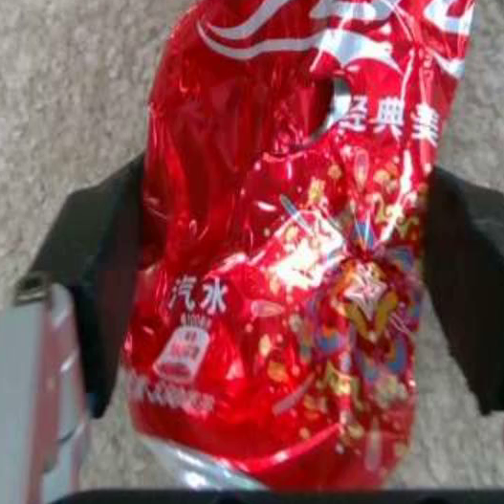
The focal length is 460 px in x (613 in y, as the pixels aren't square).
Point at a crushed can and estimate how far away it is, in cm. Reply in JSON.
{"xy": [312, 159], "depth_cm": 10.2}
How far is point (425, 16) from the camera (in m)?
0.107
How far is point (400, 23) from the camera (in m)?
0.105
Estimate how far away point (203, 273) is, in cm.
10.3
